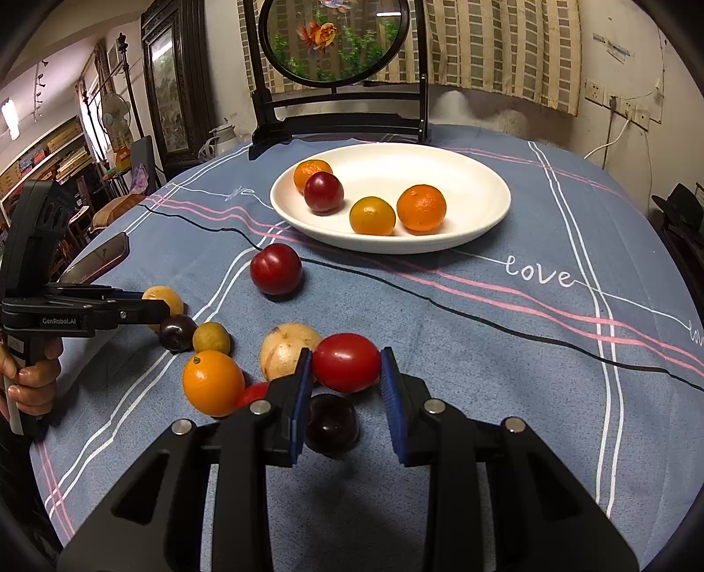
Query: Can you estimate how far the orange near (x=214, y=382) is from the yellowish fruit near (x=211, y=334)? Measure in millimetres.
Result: About 44 mm
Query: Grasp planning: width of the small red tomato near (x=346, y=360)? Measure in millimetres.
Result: About 30 mm
